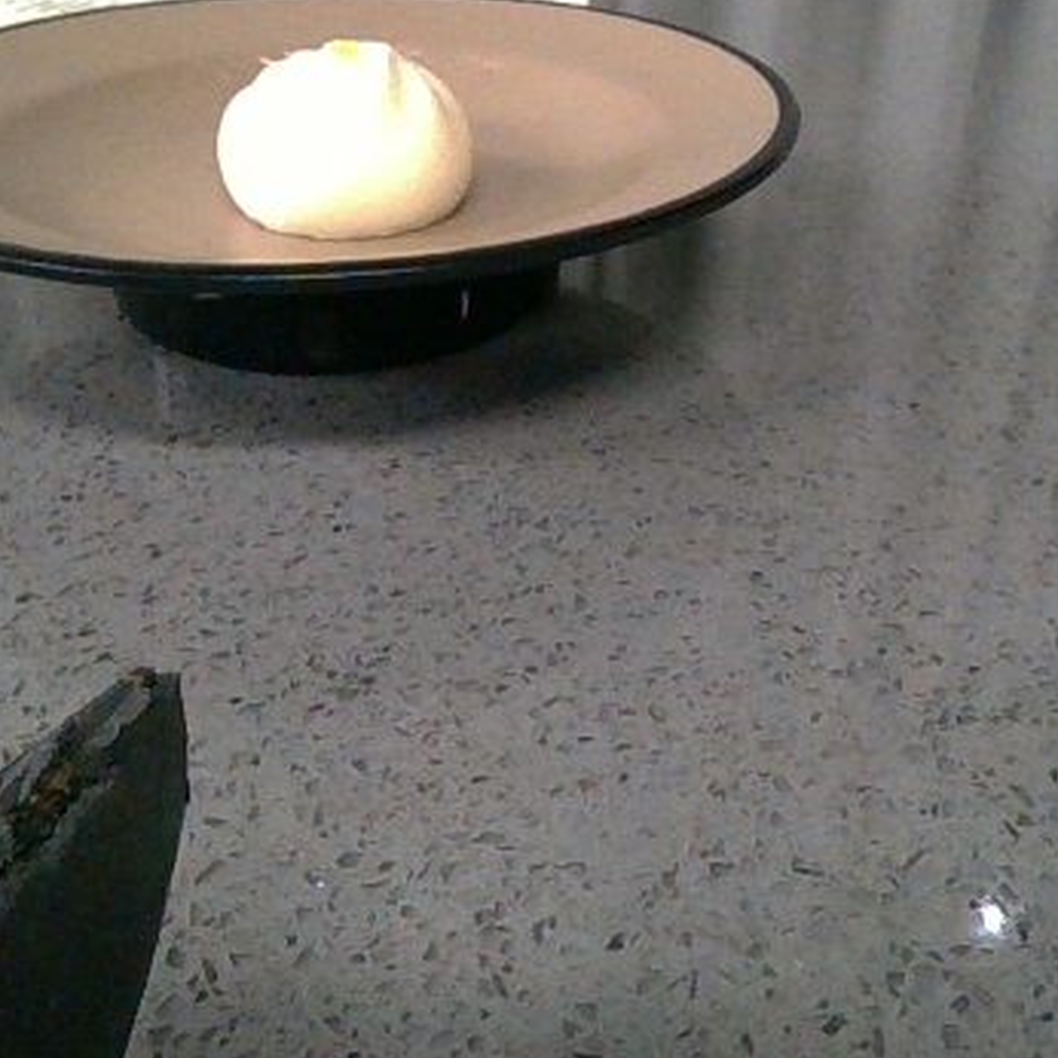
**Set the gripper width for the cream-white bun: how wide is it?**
5.5 cm

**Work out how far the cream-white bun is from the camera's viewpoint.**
25.7 cm

